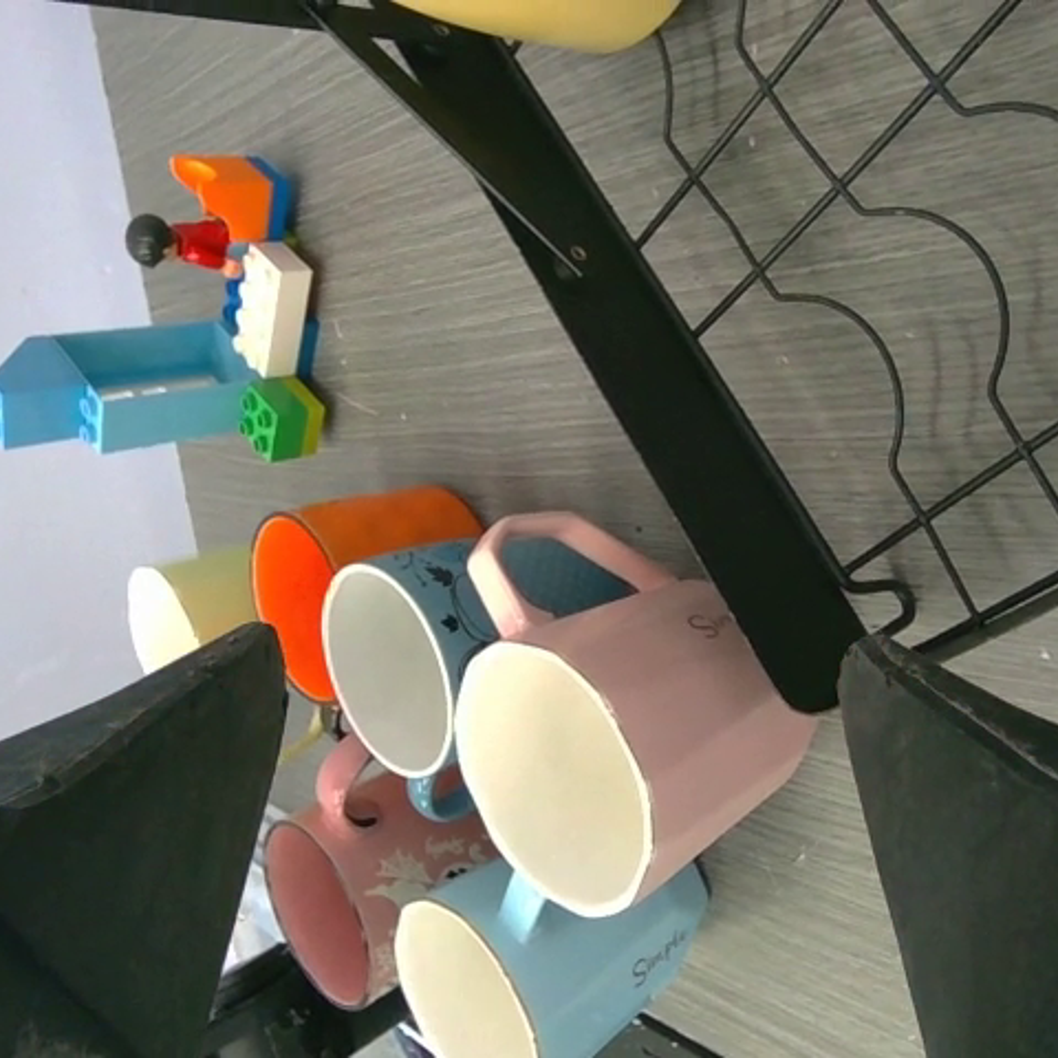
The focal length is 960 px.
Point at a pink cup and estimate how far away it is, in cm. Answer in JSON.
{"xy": [633, 737], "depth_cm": 25.1}
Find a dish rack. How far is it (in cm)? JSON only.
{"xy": [801, 583], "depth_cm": 28.4}
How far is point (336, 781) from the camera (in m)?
0.388
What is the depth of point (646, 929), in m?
0.362
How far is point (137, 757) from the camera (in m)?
0.099
